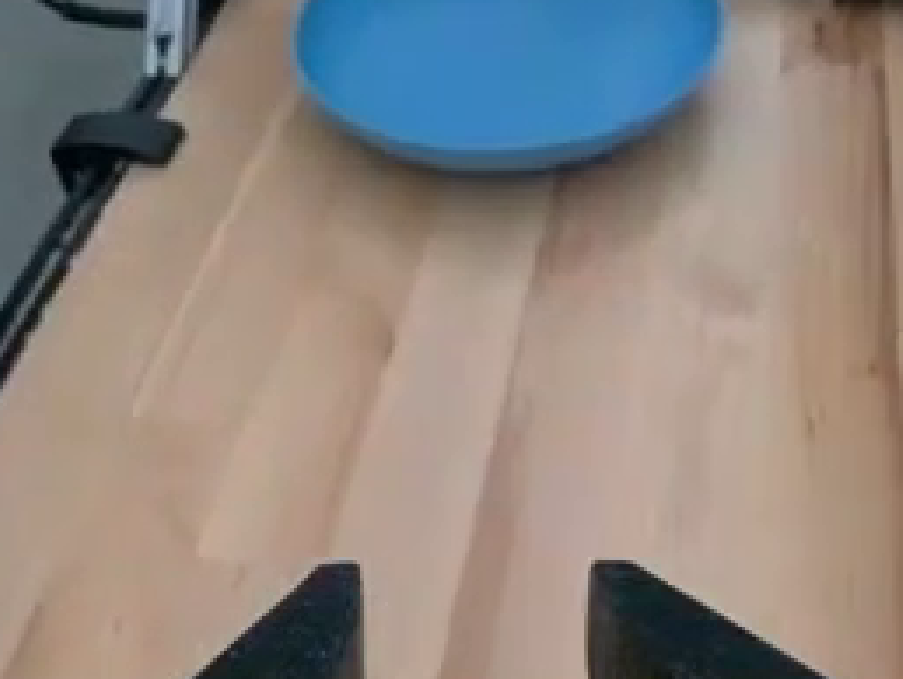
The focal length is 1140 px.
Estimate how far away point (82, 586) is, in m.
0.380
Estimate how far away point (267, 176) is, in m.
0.509
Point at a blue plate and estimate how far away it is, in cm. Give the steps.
Position in the image: (512, 36)
Edges: (295, 42), (719, 42)
Size in pixels = 719 − 295 = 424 px
Actual size ≈ 19.1 cm
Distance = focal length × actual size / size in pixels = 1140 × 19.1 / 424 = 51.4 cm
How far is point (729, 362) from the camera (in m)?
0.414
